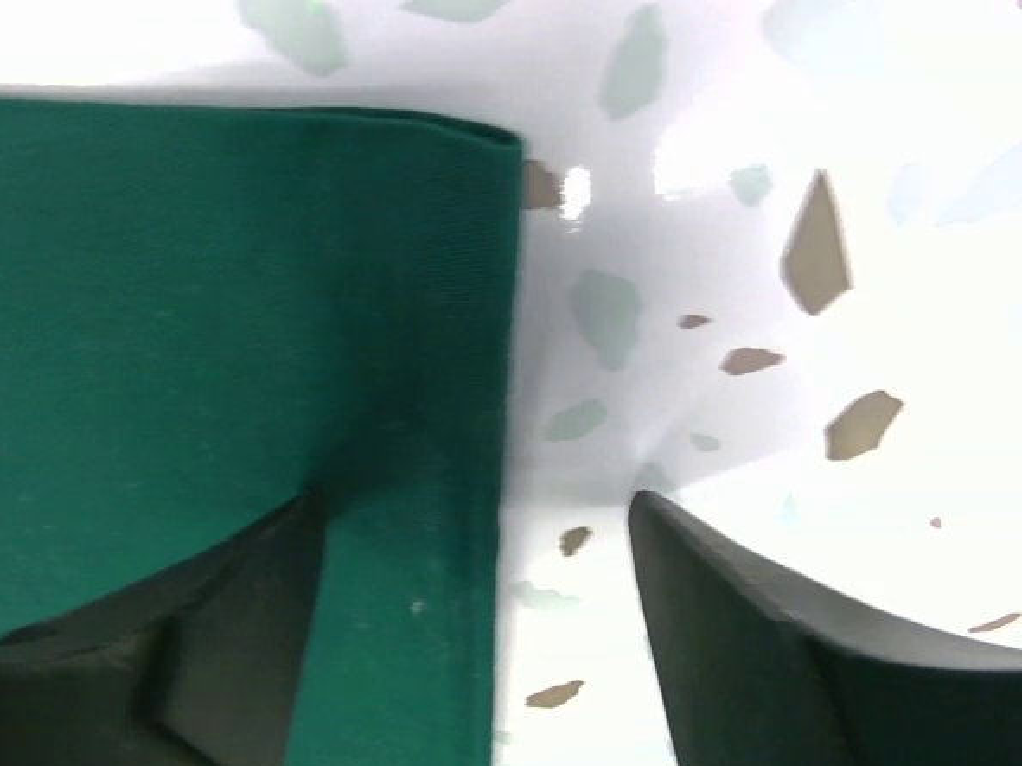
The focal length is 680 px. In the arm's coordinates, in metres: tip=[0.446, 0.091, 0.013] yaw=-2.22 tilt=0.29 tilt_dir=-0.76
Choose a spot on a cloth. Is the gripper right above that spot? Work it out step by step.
Cloth: at (189, 315)
Spot straight below the gripper: (476, 502)
Error right in the image ≈ -0.051 m
Error up in the image ≈ 0.048 m
Image right, in the arm's axes = (cos(yaw), sin(yaw)) = (cos(-2.22), sin(-2.22)) = (-0.605, -0.797)
Image up, in the arm's axes = (-sin(yaw), cos(yaw)) = (0.797, -0.605)
Move = error right × image right + error up × image up = -0.051 × (-0.605, -0.797) + 0.048 × (0.797, -0.605) = (0.069, 0.012) m
Target = tip + move = (0.446, 0.091) + (0.069, 0.012) = (0.515, 0.103) m
Distance to move = √(0.069² + 0.012²) = 0.070 m
Lined up (within 0.02 m)? 0.070 ≥ 0.02, so no
